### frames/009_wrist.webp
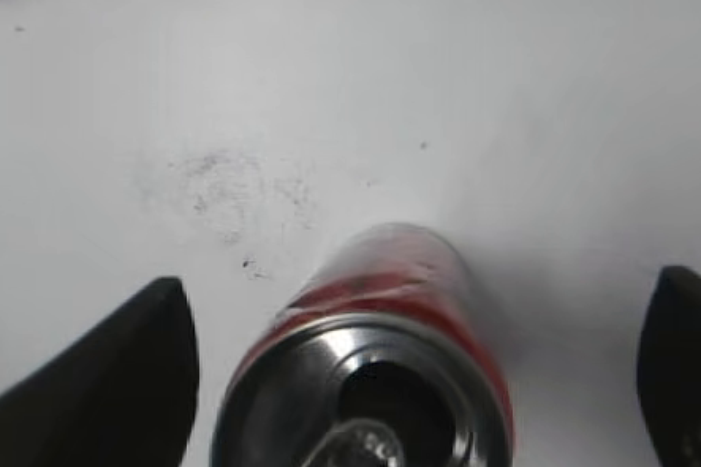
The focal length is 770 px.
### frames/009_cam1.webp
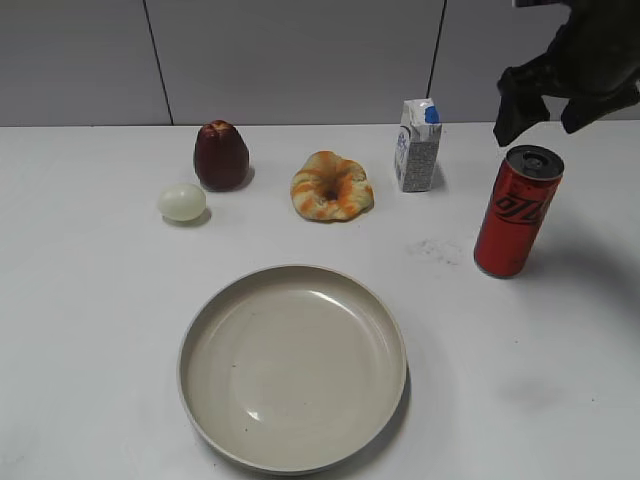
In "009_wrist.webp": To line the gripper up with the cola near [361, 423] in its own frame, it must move 2cm down.
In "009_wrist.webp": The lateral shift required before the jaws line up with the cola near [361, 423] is 1cm to the left.
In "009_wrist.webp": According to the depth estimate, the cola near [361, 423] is 13cm from the camera.
